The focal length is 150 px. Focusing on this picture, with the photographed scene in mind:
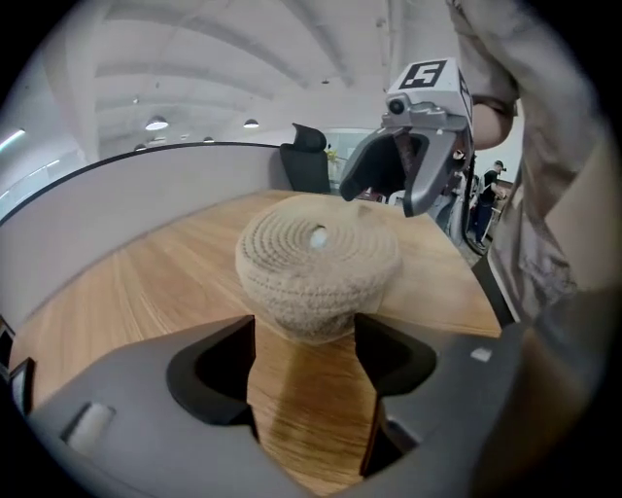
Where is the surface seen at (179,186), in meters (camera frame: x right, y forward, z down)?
(-0.444, 0.388, -0.211)

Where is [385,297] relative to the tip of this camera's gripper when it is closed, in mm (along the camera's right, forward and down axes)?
(90, 58, 10)

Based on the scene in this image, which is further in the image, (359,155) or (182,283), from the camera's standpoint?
(182,283)

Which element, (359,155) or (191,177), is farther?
(191,177)

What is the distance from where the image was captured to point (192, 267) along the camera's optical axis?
0.202m

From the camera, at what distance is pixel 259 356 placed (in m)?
0.107

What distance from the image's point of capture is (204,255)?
0.233 metres

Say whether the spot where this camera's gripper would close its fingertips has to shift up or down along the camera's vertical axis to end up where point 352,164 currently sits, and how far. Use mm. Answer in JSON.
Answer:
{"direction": "up", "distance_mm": 148}

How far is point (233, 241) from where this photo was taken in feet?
0.908

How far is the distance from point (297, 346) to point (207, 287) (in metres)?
0.141

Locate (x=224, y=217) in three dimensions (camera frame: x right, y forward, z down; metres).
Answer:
(-0.247, 0.399, -0.089)

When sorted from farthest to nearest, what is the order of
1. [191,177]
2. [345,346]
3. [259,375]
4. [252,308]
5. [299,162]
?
[299,162], [191,177], [252,308], [345,346], [259,375]

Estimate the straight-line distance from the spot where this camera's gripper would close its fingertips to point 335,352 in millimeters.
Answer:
43

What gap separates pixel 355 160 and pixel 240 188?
0.647 meters

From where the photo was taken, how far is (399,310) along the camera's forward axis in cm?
14.9

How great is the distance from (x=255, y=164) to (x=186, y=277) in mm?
697

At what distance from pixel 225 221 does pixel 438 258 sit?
0.516 meters

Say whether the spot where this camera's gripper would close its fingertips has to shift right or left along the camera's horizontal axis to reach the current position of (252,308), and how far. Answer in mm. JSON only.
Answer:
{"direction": "left", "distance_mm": 70}

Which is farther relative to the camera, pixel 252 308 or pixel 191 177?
pixel 191 177

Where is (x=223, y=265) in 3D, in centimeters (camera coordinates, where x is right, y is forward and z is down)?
(-13.4, 21.3, 2.8)

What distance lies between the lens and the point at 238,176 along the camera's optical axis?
0.613m

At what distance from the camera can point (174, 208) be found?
39.5cm

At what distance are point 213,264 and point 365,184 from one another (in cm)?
25.2

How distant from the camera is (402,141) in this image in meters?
0.136

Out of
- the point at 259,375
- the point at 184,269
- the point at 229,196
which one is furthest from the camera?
the point at 229,196

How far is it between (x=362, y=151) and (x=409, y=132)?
0.060 meters

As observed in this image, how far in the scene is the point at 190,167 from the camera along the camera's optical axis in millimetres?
405
